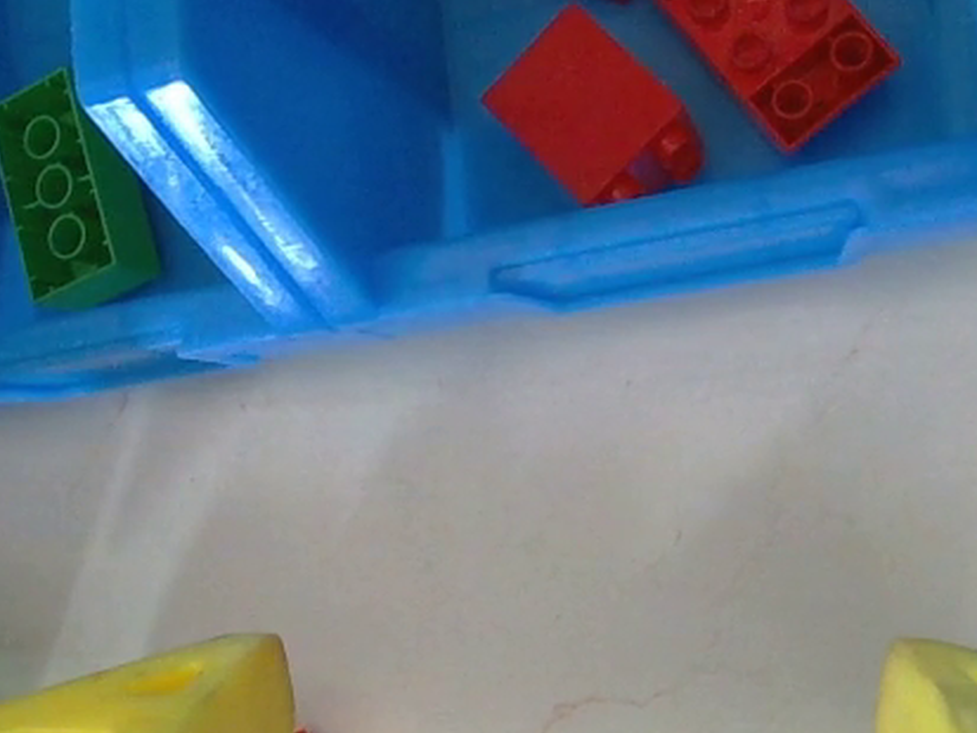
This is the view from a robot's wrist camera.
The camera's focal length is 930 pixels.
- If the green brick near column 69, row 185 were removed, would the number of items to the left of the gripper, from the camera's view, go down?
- Yes
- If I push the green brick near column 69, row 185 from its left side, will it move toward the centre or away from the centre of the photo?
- Toward the centre
